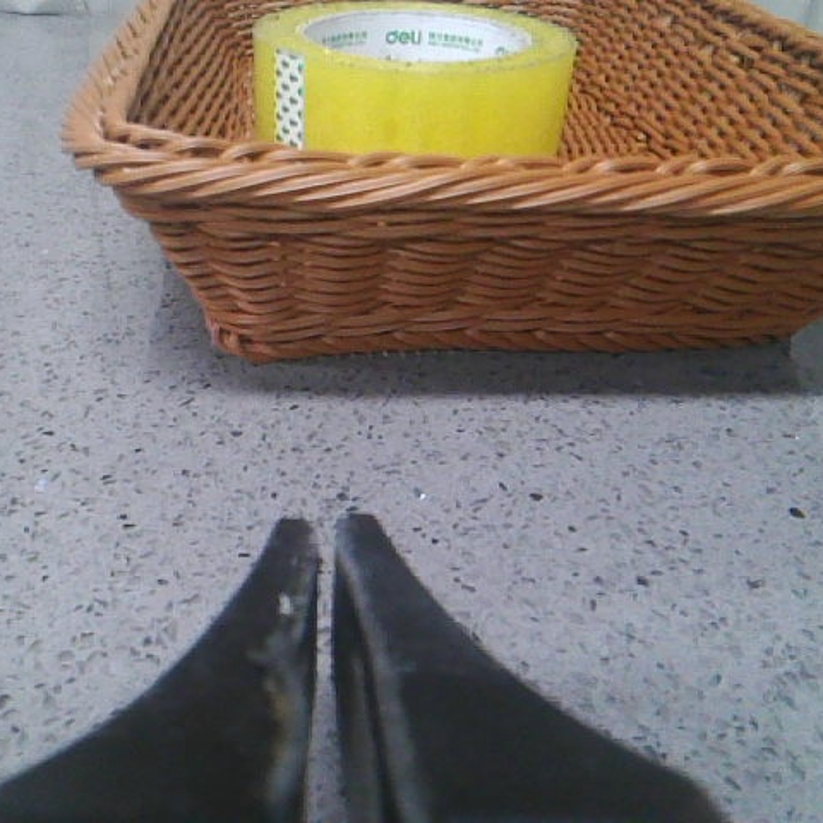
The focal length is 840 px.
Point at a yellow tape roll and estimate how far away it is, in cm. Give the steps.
Pixel: (415, 78)
Endpoints: (254, 72), (568, 82)
Size in the image = √((568 - 254)² + (82 - 72)²) = 314 px
Real size ≈ 10.2 cm
Distance = focal length · real size / size in the image = 840 · 10.2 / 314 = 27.3 cm
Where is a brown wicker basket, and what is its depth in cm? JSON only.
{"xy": [696, 215], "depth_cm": 18.4}
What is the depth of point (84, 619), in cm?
16.2
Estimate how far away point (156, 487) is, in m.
0.192
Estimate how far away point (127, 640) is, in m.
0.158
